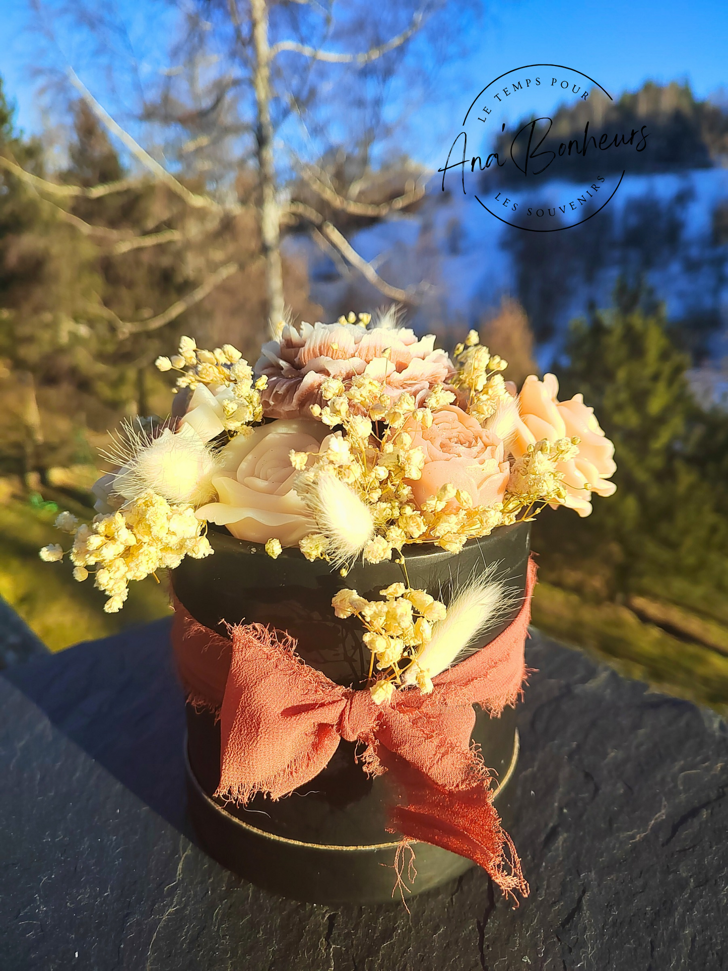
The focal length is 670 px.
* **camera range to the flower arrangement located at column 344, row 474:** 23.1 cm.
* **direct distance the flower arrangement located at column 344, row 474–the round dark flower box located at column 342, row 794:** 13.8 cm.
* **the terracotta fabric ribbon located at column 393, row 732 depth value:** 25.3 cm.
